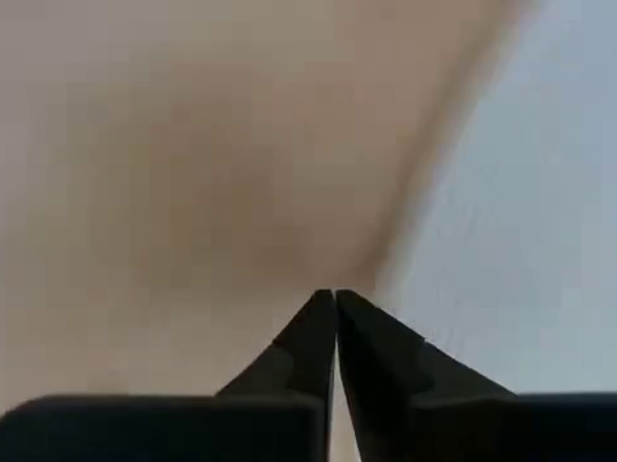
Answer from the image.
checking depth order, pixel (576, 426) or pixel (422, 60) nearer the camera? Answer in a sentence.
When pixel (576, 426) and pixel (422, 60) are compared by distance to the camera, the closer is pixel (576, 426).
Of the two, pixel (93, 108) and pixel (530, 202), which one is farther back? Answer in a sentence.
Given pixel (93, 108) and pixel (530, 202), the farther one from the lens is pixel (530, 202).
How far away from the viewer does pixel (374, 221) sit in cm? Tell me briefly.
The distance between the lens and pixel (374, 221) is 10.9 centimeters.
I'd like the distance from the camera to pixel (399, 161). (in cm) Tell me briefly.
Measured from the camera, pixel (399, 161) is 10.6 centimeters away.
